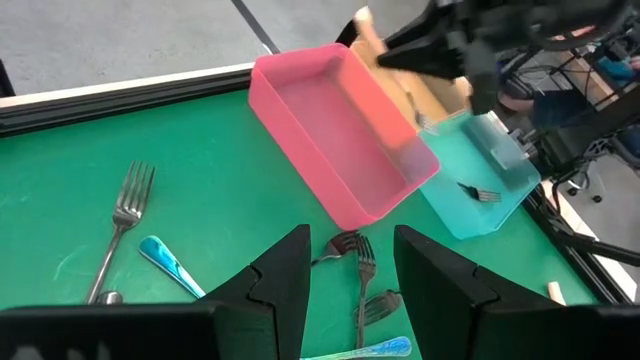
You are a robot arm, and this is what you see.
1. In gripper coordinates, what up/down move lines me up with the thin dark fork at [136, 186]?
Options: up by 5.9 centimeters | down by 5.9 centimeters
down by 5.9 centimeters
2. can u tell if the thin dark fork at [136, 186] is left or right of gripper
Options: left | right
left
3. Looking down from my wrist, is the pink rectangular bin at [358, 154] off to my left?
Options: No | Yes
No
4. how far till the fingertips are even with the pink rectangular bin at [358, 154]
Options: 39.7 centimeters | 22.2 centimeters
39.7 centimeters
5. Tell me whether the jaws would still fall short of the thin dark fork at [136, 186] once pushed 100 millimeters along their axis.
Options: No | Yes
Yes
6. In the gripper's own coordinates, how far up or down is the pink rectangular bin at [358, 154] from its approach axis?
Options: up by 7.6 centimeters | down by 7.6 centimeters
down by 7.6 centimeters
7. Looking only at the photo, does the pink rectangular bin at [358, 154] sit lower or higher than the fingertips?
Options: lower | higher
higher
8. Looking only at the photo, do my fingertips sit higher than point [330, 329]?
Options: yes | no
yes
